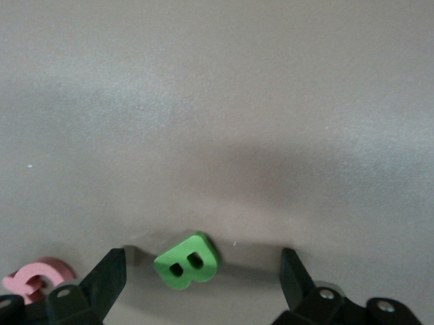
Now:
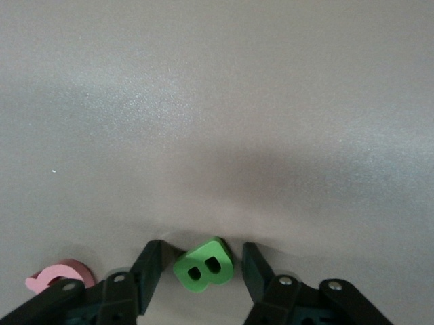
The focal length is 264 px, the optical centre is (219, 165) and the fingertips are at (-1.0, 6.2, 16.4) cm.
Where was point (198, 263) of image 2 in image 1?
[180, 259]
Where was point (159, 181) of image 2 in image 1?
[138, 174]
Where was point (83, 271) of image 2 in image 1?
[63, 269]
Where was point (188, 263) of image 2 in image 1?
[170, 258]
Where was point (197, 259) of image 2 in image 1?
[179, 255]
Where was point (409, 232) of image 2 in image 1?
[415, 232]
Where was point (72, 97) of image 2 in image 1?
[47, 88]
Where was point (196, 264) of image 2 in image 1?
[178, 260]
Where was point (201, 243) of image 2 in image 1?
[183, 238]
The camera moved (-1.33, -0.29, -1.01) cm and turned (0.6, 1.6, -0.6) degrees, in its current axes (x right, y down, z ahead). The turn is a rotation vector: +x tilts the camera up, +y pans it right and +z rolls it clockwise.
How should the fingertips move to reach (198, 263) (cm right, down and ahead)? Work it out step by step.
Match in image 1: (180, 259)
Lens distortion: small
Corrected for the turn = (180, 259) rotated by (-0.6, -1.6, 0.6) degrees = (171, 262)
Disparity in x = 171 - 198 = -27 px
Pixels from centre = 171 - 219 = -48 px
Depth = (focal length * move right - pixels from centre * move ahead) / disparity = (264 * (-1.33) - (-48) * (-1.01)) / (-27) = (-351.12 - 48.48) / (-27) = -399.6 / (-27) = 14.8 cm
Right of the camera = (x - centre x) * depth / focal length = (198 - 219) * 14.8 / 264 = -1.2 cm
Down from the camera = (y - centre y) * depth / focal length = (263 - 165) * 14.8 / 264 = 5.5 cm
From the fingertips = (right, down, depth) - fingertips = (-1.2, 5.5, 14.8) - (-1.0, 6.2, 16.4) = (-0.2, -0.7, -1.6) cm
Between the fingers? yes
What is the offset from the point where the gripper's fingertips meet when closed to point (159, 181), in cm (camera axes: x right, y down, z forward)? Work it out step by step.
Match in image 1: (138, 174)
Lens distortion: small
Corrected for the turn = (138, 174) rotated by (-0.6, -1.6, 0.6) degrees = (130, 176)
Disparity in x = 130 - 159 = -29 px
Pixels from centre = 130 - 219 = -89 px
Depth = (focal length * move right - pixels from centre * move ahead) / disparity = (264 * (-1.33) - (-89) * (-1.01)) / (-29) = (-351.12 - 89.89) / (-29) = -441.01 / (-29) = 15.2 cm
Right of the camera = (x - centre x) * depth / focal length = (159 - 219) * 15.2 / 264 = -3.5 cm
Down from the camera = (y - centre y) * depth / focal length = (181 - 165) * 15.2 / 264 = 0.9 cm
From the fingertips = (right, down, depth) - fingertips = (-3.5, 0.9, 15.2) - (-1.0, 6.2, 16.4) = (-2.5, -5.3, -1.2) cm
Between the fingers? no
